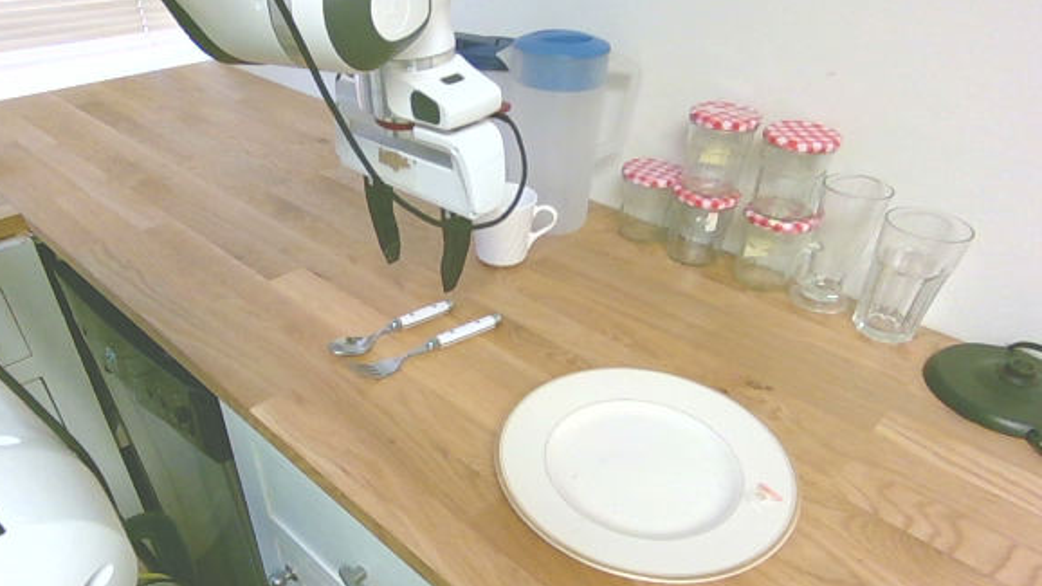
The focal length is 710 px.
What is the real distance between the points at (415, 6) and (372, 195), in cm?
23.8
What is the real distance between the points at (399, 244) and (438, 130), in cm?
19.1
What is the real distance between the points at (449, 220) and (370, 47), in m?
0.192
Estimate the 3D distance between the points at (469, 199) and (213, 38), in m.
0.227
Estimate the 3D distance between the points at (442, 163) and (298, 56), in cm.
15.0
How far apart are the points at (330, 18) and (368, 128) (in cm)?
19.8
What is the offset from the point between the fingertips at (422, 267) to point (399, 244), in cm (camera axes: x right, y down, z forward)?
-2.6, -2.8, 1.8
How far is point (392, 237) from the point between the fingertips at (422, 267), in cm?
4.7
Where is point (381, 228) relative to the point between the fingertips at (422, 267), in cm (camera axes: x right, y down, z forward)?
-4.3, -4.1, -0.2
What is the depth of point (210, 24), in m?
0.507
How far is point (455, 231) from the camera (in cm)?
66.1
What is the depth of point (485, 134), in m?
0.588
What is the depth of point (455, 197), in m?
0.619
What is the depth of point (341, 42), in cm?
47.6
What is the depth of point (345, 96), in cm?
66.2
